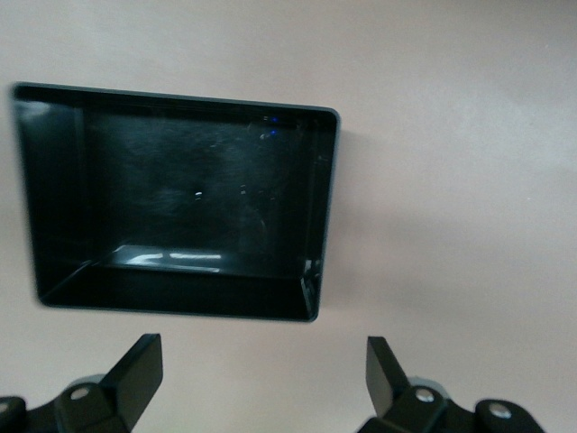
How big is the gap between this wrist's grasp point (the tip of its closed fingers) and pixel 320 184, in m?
0.288

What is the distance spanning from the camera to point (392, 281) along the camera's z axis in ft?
1.625

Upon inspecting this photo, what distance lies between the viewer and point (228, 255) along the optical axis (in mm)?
481

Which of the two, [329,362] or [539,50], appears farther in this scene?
[329,362]

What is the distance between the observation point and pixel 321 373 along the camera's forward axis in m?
0.530

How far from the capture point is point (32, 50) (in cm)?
40.7

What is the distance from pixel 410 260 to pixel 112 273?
1.343 ft

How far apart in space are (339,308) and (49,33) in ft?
1.653

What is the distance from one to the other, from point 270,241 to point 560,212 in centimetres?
40.1

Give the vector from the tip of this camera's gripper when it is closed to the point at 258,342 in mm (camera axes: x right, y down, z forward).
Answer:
(-37, 124, 352)

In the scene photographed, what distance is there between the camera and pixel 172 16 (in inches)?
15.82

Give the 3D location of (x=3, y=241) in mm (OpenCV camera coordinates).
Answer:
(-390, 32, 468)

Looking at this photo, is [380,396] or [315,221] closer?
[380,396]

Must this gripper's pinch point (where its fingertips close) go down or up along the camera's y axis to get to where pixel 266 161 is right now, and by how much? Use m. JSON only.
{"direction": "up", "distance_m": 0.132}

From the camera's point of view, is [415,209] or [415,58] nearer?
[415,58]

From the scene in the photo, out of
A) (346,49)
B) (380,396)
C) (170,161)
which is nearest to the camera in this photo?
(380,396)

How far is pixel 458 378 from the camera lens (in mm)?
540

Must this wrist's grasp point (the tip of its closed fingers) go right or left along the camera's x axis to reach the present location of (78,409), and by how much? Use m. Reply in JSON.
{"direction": "left", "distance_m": 0.050}

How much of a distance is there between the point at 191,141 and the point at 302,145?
140mm

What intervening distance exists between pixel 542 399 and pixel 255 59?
0.670m

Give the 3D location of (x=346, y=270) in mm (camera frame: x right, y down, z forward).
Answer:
(78, 73, 489)

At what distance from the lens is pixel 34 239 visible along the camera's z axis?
384mm

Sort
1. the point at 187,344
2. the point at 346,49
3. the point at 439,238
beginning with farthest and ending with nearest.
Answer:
the point at 187,344
the point at 439,238
the point at 346,49

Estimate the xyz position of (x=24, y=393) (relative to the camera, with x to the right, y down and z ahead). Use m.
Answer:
(-0.403, 0.267, 0.525)

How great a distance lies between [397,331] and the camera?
0.516 m

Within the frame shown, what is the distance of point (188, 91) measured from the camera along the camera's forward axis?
42.3cm

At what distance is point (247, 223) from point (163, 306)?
146 millimetres
